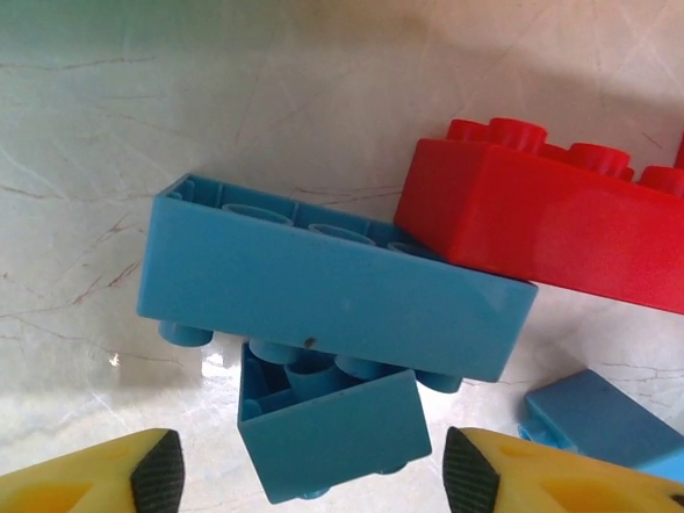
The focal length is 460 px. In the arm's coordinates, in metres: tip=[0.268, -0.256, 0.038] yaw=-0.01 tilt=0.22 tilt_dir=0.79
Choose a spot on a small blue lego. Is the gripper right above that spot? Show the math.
Small blue lego: pixel (333, 430)
Going straight down, the gripper lands at: (313, 452)
Error right in the image ≈ 0.003 m
Error up in the image ≈ 0.012 m
Image right, in the arm's axes = (cos(yaw), sin(yaw)) = (cos(-0.01), sin(-0.01)) = (1.000, -0.010)
Image up, in the arm's axes = (-sin(yaw), cos(yaw)) = (0.010, 1.000)
Move = error right · image right + error up · image up = 0.003 · (1.000, -0.010) + 0.012 · (0.010, 1.000) = (0.003, 0.012) m
New position = tip + move = (0.268, -0.256) + (0.003, 0.012) = (0.271, -0.244) m
Distance to move = √(0.003² + 0.012²) = 0.012 m
Lined up (within 0.02 m)? 0.012 < 0.02, so yes
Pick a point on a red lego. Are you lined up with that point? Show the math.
Red lego: pixel (560, 221)
Going straight down, the gripper lands at: (313, 452)
Error right in the image ≈ 0.039 m
Error up in the image ≈ 0.048 m
Image right, in the arm's axes = (cos(yaw), sin(yaw)) = (cos(-0.01), sin(-0.01)) = (1.000, -0.010)
Image up, in the arm's axes = (-sin(yaw), cos(yaw)) = (0.010, 1.000)
Move = error right · image right + error up · image up = 0.039 · (1.000, -0.010) + 0.048 · (0.010, 1.000) = (0.039, 0.048) m
New position = tip + move = (0.268, -0.256) + (0.039, 0.048) = (0.307, -0.208) m
Distance to move = √(0.039² + 0.048²) = 0.062 m
Lined up (within 0.02 m)? 0.062 ≥ 0.02, so no
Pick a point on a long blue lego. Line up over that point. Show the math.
Long blue lego: pixel (333, 284)
Going straight down, the gripper lands at: (313, 452)
Error right in the image ≈ 0.003 m
Error up in the image ≈ 0.040 m
Image right, in the arm's axes = (cos(yaw), sin(yaw)) = (cos(-0.01), sin(-0.01)) = (1.000, -0.010)
Image up, in the arm's axes = (-sin(yaw), cos(yaw)) = (0.010, 1.000)
Move = error right · image right + error up · image up = 0.003 · (1.000, -0.010) + 0.040 · (0.010, 1.000) = (0.003, 0.040) m
New position = tip + move = (0.268, -0.256) + (0.003, 0.040) = (0.271, -0.216) m
Distance to move = √(0.003² + 0.040²) = 0.040 m
Lined up before moving (within 0.02 m)? 0.040 ≥ 0.02, so no
